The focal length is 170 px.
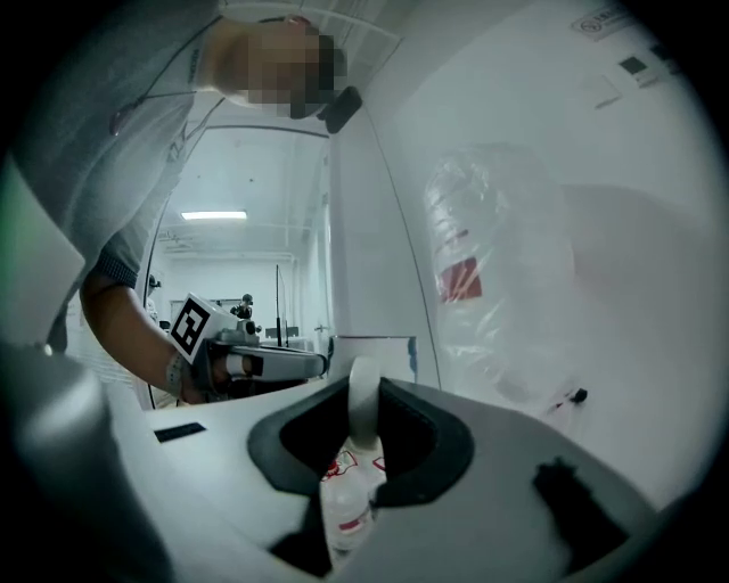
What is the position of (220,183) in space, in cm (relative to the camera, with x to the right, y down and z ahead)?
(-261.8, -188.4, 223.3)

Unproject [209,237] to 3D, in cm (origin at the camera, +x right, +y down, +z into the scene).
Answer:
(-372.0, -121.6, 312.7)

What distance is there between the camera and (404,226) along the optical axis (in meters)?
0.719

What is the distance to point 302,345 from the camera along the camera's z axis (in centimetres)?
377.8

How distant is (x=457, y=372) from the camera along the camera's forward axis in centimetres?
25.3

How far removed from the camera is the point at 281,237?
12.060 feet

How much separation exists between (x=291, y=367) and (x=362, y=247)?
2.435 ft

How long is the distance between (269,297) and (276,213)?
2010 millimetres

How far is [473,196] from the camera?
0.690ft

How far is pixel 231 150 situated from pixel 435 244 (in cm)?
338.8

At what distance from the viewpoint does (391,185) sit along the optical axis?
807mm

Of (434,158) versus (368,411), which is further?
(434,158)

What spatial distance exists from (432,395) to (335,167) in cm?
115.6

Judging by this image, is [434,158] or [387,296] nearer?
[434,158]

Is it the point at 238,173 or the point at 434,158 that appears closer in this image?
the point at 434,158

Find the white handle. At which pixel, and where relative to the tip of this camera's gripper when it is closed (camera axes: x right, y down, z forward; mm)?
(362, 400), offset (5, 14, -14)

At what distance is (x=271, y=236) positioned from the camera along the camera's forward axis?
3.581 m

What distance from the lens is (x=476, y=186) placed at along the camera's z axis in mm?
204
